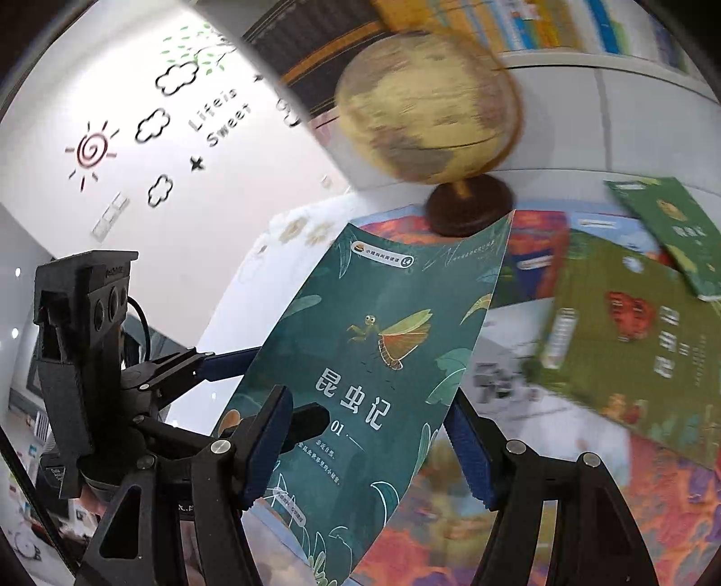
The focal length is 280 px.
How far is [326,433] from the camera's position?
0.540ft

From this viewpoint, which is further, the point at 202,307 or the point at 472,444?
the point at 202,307

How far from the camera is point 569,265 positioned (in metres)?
0.20

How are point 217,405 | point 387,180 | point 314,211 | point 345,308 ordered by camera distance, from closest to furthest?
point 345,308
point 217,405
point 387,180
point 314,211

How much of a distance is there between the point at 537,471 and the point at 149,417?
17.1 centimetres

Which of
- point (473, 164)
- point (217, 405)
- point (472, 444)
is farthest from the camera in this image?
point (217, 405)

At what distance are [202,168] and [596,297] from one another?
5.597 ft

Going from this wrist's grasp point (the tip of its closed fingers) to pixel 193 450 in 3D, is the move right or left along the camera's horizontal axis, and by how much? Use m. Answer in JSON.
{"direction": "left", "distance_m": 0.076}

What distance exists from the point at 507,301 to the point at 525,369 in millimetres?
80

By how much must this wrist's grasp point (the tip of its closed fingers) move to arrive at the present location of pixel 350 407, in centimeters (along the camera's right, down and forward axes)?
(-0.9, 1.8, 3.7)

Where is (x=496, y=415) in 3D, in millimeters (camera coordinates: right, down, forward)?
(104, 75, 191)

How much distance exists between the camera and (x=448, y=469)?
0.20 metres

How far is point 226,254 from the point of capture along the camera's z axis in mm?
1402

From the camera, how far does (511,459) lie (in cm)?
6.7

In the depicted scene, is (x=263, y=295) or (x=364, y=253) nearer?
(x=364, y=253)

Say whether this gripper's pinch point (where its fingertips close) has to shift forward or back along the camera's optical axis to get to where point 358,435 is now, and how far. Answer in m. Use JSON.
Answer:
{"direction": "forward", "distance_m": 0.024}

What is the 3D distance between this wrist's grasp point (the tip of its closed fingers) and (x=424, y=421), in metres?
0.03

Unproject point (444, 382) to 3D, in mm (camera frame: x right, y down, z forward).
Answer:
(41, 31, 133)

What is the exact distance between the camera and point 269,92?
1365 mm

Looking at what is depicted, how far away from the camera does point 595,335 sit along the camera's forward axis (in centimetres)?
16.3

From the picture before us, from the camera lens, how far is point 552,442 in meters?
0.16

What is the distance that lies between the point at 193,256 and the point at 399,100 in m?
1.43

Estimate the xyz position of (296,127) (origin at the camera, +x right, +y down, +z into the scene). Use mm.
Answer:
(-487, -1388, 1617)

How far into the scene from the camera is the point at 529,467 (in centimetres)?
6.2

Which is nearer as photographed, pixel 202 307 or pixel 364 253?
pixel 364 253

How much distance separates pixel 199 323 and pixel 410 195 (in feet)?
4.43

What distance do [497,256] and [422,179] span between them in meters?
0.16
